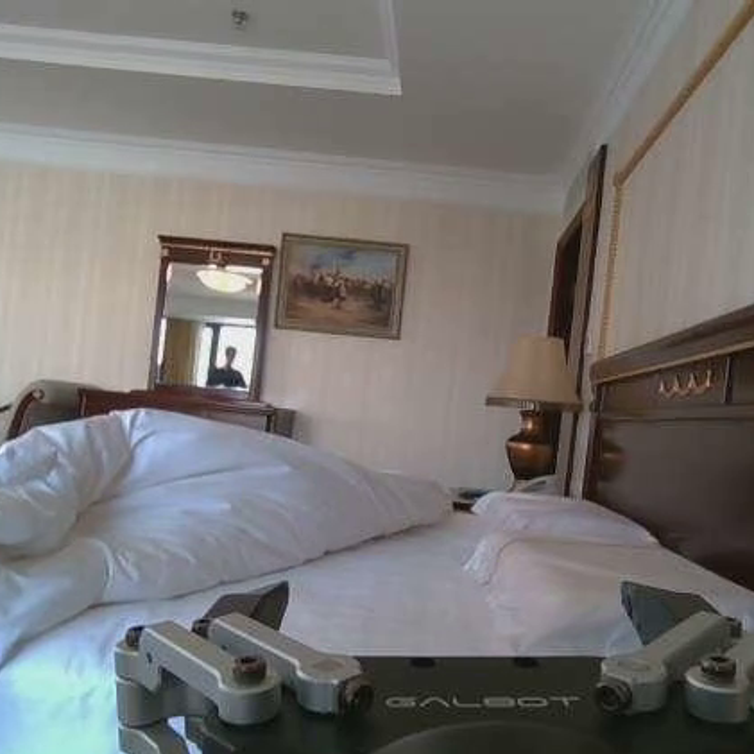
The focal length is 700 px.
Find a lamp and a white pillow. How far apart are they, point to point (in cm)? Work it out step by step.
Lamp: pixel (536, 384), depth: about 300.7 cm
White pillow: pixel (509, 511), depth: about 200.8 cm
Difference in the image plane: about 49.6 cm
Depth difference = 300.7 - 200.8 = 99.9 cm
Straight-line distance = sqrt(difference in the image plane^2 + depth difference^2) = sqrt(49.6^2 + 99.9^2) = 111.5 cm
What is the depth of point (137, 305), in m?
4.46
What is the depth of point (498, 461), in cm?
442.0
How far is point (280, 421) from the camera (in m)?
4.19
